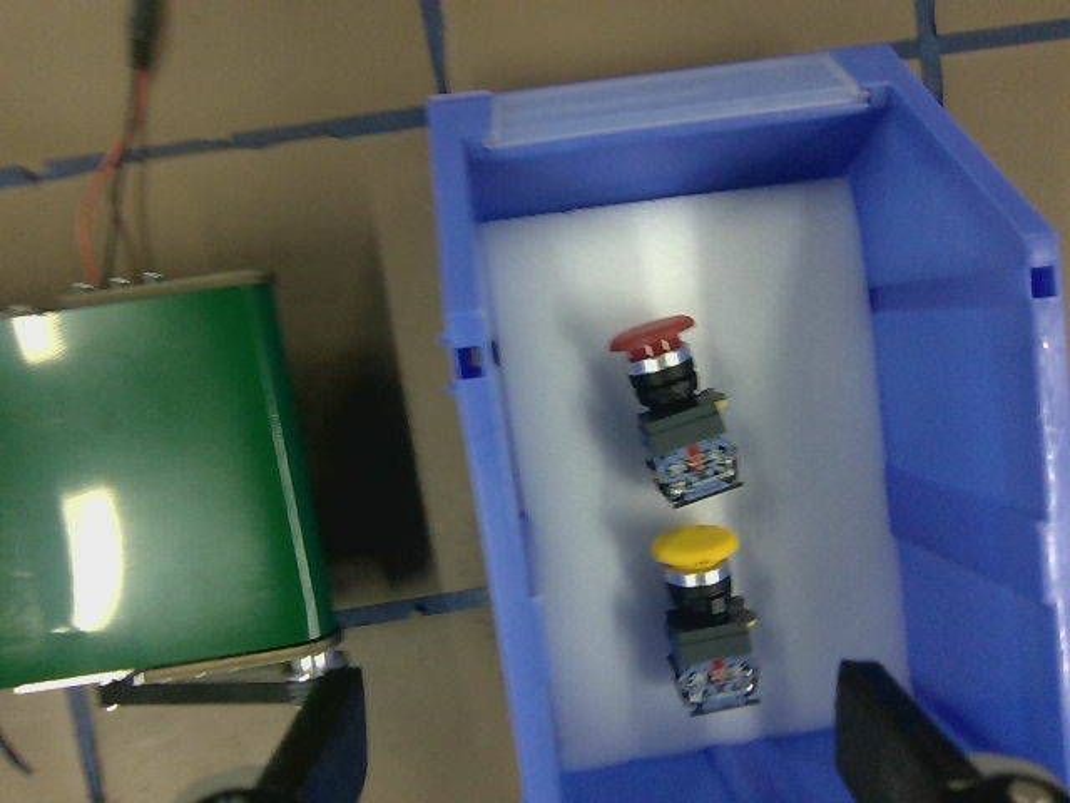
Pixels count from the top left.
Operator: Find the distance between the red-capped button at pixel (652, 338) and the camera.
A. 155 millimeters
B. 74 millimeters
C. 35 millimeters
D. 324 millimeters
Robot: D.
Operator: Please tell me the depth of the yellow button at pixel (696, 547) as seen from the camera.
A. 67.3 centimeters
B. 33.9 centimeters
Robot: B.
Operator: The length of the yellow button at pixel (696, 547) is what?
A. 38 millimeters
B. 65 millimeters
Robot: A.
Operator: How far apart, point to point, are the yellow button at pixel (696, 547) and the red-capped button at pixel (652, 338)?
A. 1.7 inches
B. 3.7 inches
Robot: B.
